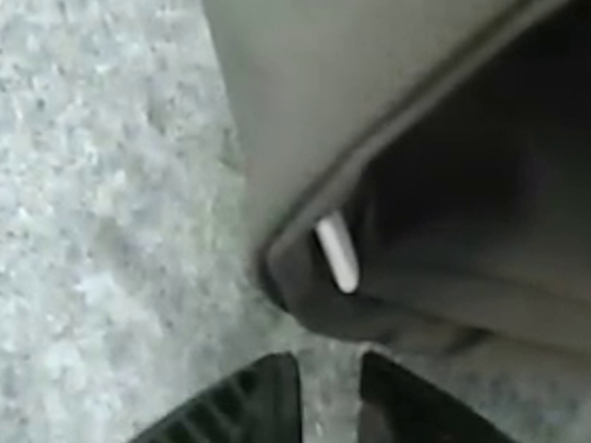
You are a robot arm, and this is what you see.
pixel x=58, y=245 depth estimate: 13 centimeters.
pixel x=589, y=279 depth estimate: 11 centimeters.
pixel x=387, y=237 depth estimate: 11 centimeters.
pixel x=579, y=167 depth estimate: 11 centimeters.
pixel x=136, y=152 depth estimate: 13 centimeters.
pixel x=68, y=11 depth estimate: 13 centimeters.
